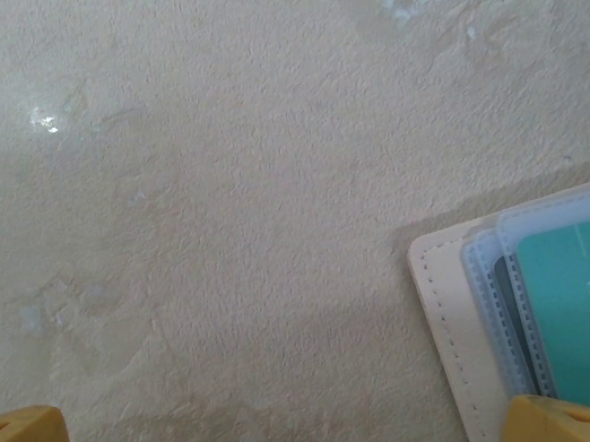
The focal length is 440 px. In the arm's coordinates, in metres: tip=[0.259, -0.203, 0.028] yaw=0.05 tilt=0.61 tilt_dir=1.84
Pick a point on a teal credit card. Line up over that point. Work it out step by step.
Teal credit card: pixel (581, 268)
Where the gripper would land: (289, 407)
Offset right in the image: about 0.063 m
Offset up in the image: about 0.033 m
Image right, in the arm's axes = (cos(yaw), sin(yaw)) = (cos(0.05), sin(0.05)) = (0.999, 0.050)
Image up, in the arm's axes = (-sin(yaw), cos(yaw)) = (-0.050, 0.999)
Move = offset right * image right + offset up * image up = 0.063 * (0.999, 0.050) + 0.033 * (-0.050, 0.999) = (0.061, 0.036) m
New position = tip + move = (0.259, -0.203) + (0.061, 0.036) = (0.320, -0.167) m
Length of the move = sqrt(0.061^2 + 0.036^2) = 0.071 m
Lined up before moving (within 0.02 m)? 0.071 >= 0.02, so no
